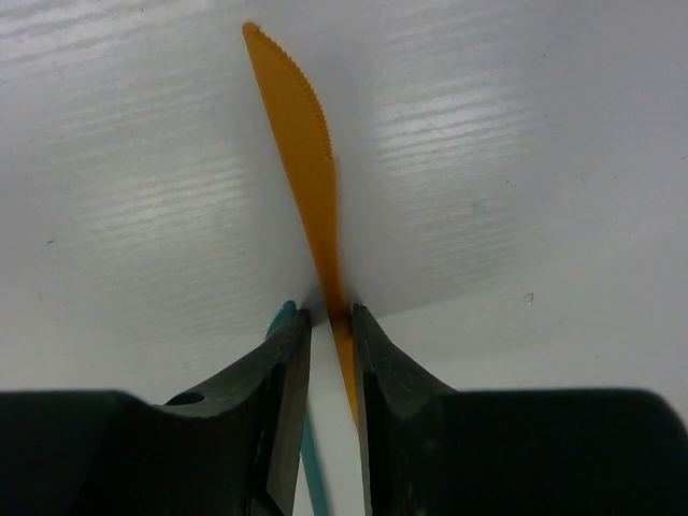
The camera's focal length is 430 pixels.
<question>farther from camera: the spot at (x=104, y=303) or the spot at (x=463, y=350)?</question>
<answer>That would be the spot at (x=463, y=350).</answer>
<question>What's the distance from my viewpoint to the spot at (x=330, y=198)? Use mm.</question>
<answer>123 millimeters, roughly.</answer>
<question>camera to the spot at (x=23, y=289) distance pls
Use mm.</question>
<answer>I'd say 134 millimeters.</answer>
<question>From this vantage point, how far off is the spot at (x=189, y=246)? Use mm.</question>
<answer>Depth: 130 millimeters.</answer>
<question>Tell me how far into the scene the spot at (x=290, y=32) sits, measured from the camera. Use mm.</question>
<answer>Approximately 99 millimeters.</answer>
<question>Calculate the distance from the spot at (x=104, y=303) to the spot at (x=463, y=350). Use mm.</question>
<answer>roughly 130 millimeters</answer>
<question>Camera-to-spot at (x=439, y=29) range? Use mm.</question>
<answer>Its depth is about 101 millimeters.</answer>
